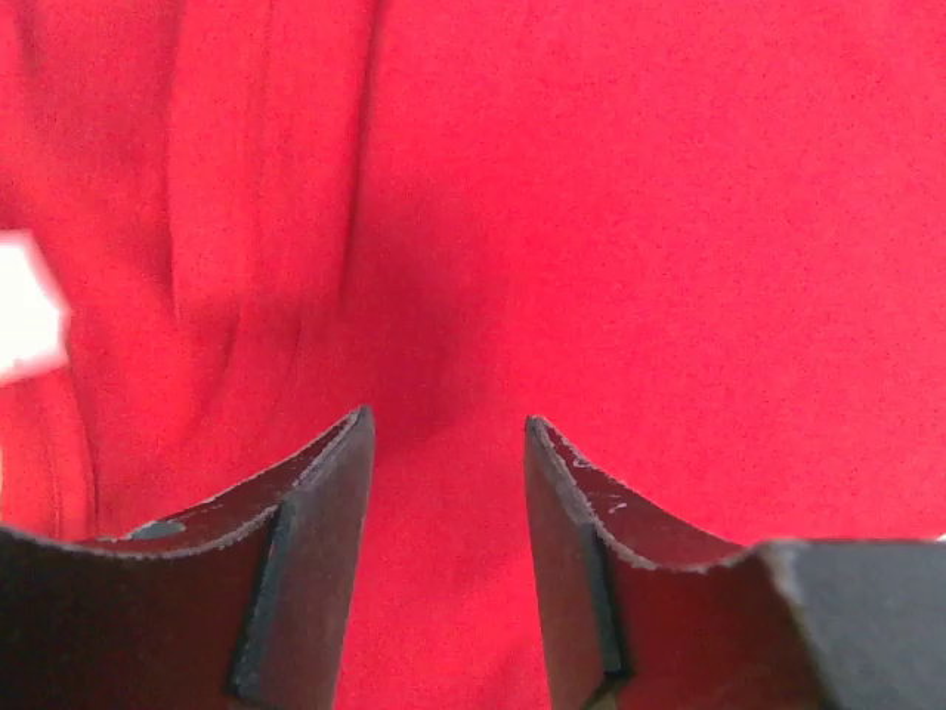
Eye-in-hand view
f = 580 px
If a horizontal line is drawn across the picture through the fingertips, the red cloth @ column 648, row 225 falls above it.
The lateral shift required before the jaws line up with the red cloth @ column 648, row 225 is 7.4cm to the right.
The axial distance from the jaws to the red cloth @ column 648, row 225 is 10.5cm.
